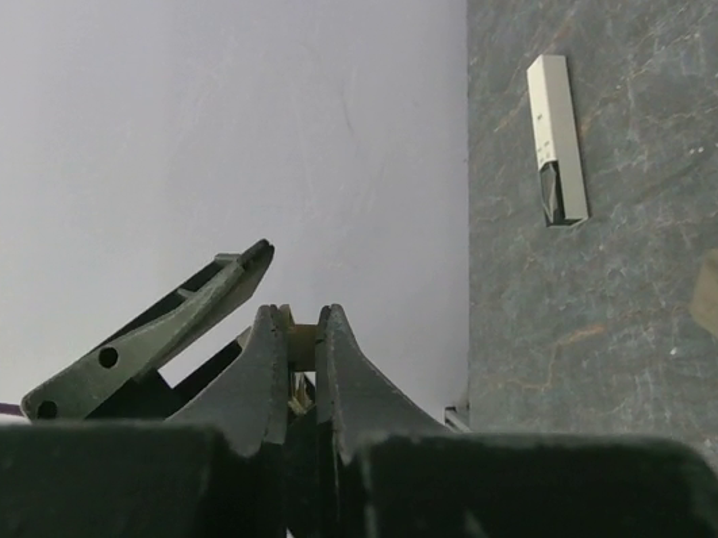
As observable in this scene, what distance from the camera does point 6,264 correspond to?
2.402 ft

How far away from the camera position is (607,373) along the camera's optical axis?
47.8cm

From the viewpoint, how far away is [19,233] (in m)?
0.734

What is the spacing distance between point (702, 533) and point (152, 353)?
20.4cm

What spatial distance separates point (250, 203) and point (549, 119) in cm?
42.0

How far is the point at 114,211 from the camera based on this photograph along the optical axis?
2.480ft

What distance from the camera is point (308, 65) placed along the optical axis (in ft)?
2.614

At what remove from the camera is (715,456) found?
1.216ft

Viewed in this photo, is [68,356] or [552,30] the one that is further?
[68,356]

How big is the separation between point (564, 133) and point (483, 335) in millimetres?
292

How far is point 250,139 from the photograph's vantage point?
0.786 meters

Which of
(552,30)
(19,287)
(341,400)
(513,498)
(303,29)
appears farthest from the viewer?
(303,29)

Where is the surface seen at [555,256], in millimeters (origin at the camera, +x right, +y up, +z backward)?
(179, 12, -554)

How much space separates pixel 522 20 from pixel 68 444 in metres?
0.656

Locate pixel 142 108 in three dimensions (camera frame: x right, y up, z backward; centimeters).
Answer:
(-29.1, 21.5, -75.7)

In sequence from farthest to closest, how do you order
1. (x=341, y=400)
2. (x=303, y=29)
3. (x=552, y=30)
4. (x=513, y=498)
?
(x=303, y=29) → (x=552, y=30) → (x=341, y=400) → (x=513, y=498)

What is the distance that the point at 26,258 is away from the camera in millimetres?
737

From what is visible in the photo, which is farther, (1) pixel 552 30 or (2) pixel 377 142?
(2) pixel 377 142

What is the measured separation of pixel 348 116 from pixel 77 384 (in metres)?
0.651

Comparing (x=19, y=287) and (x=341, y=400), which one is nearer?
(x=341, y=400)

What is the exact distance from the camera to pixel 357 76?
81.0 centimetres

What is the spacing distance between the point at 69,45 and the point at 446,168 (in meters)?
0.540

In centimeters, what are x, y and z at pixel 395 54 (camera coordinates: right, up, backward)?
(5.0, 30.2, -81.9)
